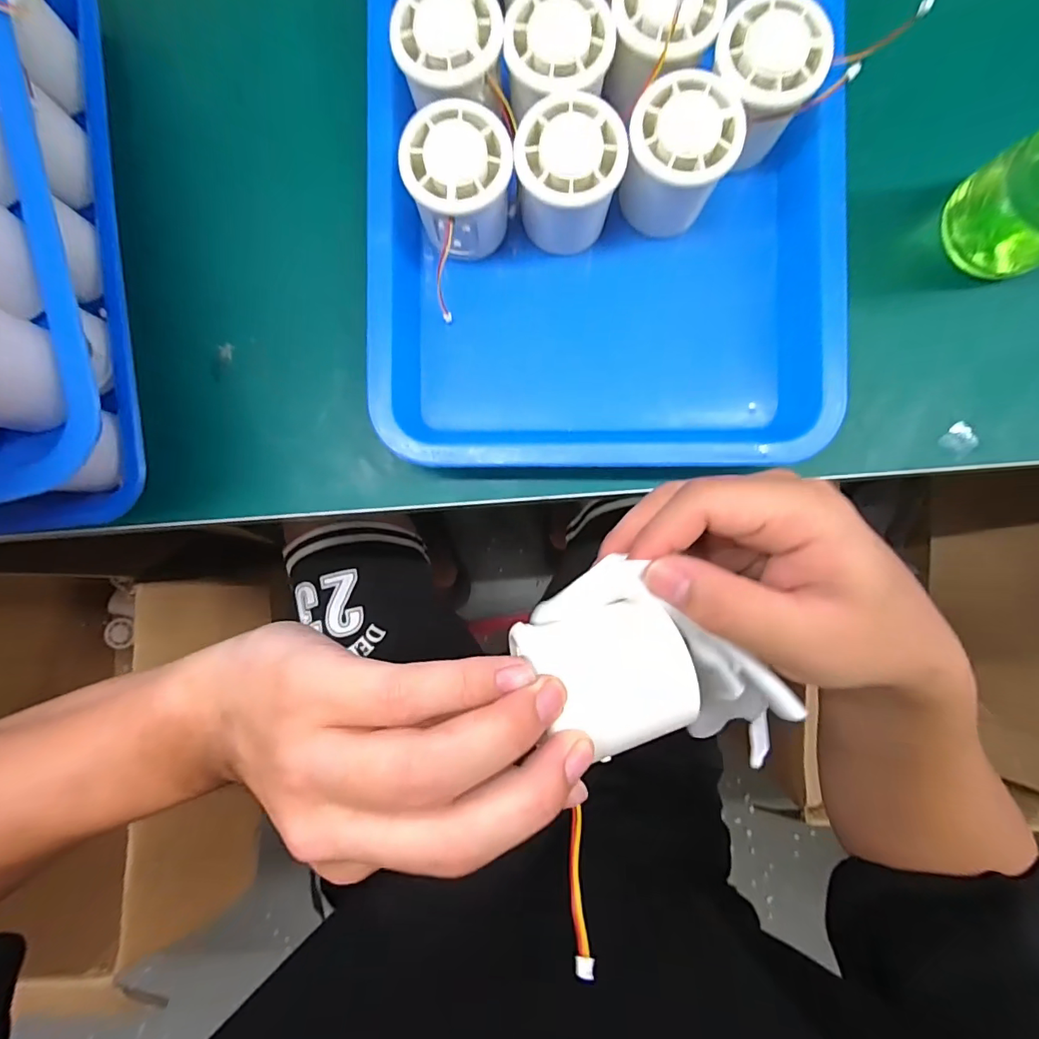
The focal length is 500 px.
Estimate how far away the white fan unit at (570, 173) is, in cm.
27.8
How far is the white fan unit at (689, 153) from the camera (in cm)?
27.7
